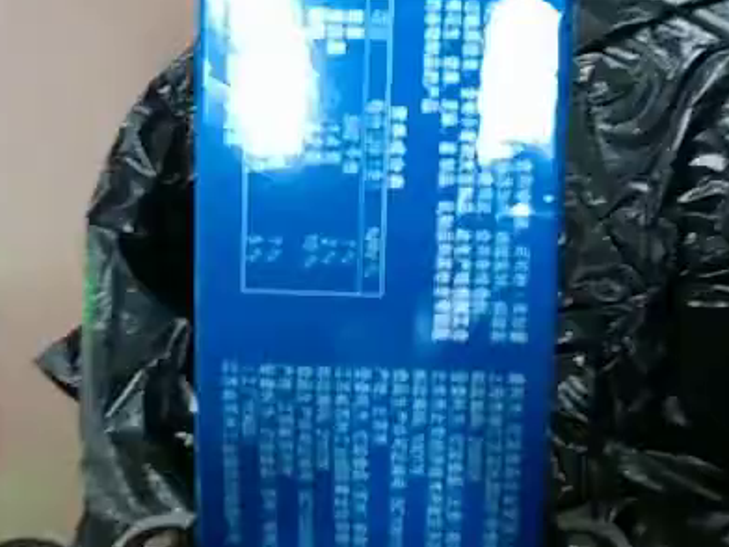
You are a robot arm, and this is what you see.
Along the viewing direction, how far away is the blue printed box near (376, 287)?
94 millimetres
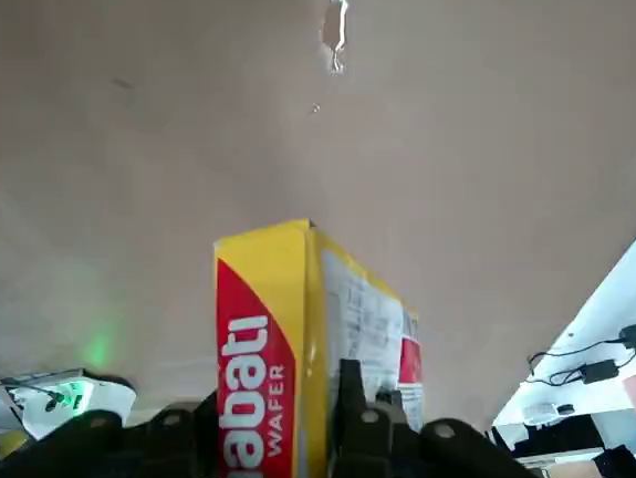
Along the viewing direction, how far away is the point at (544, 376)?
1117 millimetres
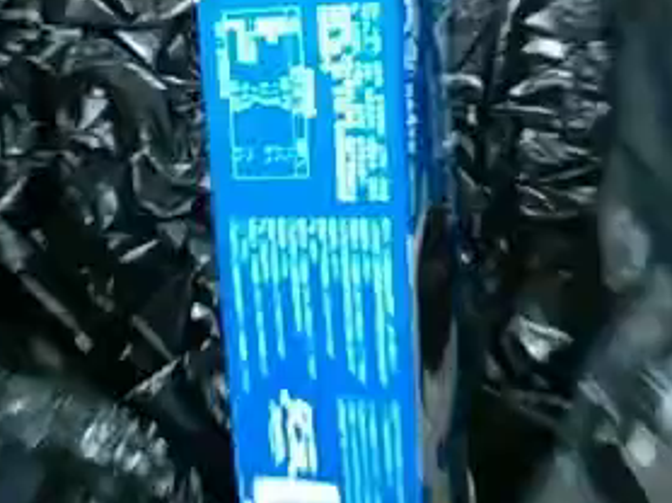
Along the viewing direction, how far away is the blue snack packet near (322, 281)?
248 millimetres
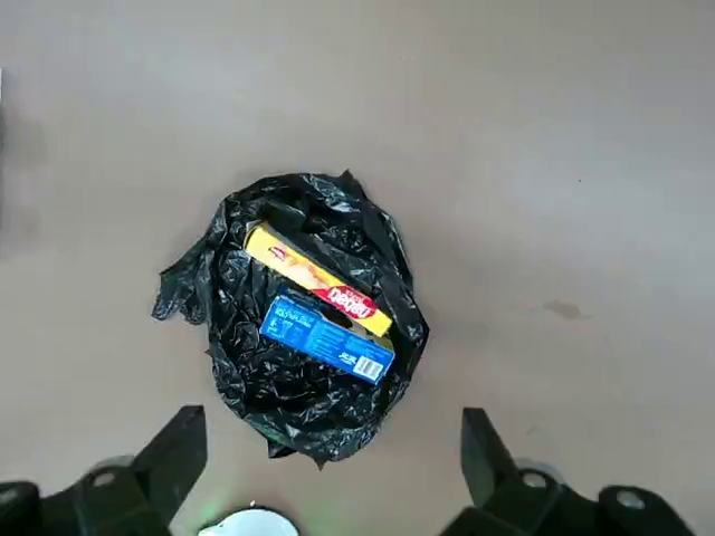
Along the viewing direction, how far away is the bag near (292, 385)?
637 millimetres
